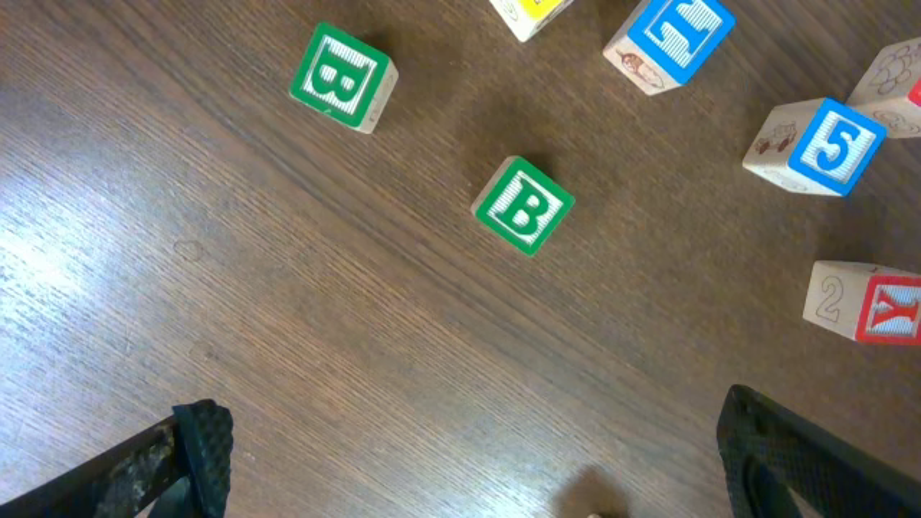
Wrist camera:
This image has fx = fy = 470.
Input: In a mirror-image copy of this photo, is the green block at (523, 203) to the left or right of the pale block at (865, 295)?
Output: Right.
Input: If the green block at (523, 203) and the pale block at (865, 295) traded places, would the pale block at (865, 295) end up to the right or left of the green block at (523, 203)?
Output: Left.
